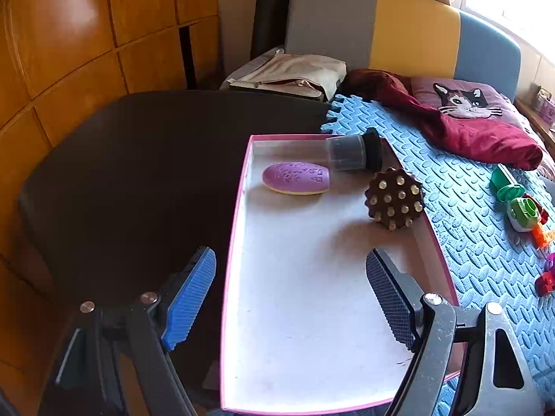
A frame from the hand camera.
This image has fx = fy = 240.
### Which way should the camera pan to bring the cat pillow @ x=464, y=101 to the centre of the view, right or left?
right

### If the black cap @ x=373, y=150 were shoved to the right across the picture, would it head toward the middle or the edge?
the edge

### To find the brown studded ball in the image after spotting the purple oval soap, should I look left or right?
right

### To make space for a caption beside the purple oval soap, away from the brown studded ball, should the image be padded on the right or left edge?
left

